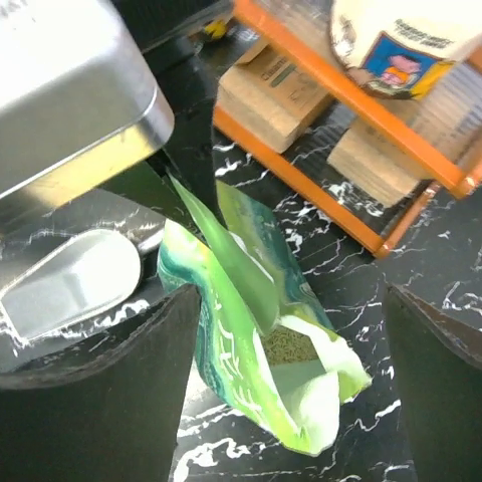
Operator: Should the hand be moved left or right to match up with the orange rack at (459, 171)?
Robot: right
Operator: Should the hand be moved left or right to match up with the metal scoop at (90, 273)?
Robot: left
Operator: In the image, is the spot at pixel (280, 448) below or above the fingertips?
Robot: below
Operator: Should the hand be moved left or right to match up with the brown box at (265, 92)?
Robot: left
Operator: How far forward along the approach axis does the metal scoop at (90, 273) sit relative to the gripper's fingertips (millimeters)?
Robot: 169 millimeters
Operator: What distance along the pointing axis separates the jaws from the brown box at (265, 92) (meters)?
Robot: 0.323 meters
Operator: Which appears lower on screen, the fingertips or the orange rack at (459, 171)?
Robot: the fingertips
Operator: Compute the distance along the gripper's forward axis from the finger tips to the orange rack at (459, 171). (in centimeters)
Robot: 19.4 centimeters
